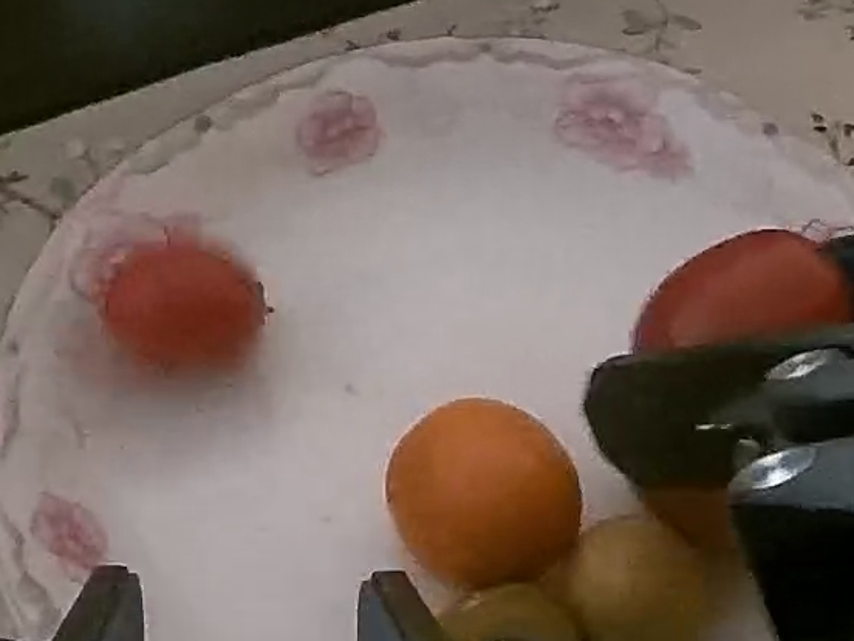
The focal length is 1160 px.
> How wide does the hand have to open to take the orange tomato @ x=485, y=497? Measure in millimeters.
31 millimeters
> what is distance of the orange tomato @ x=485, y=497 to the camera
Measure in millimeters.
186 millimeters
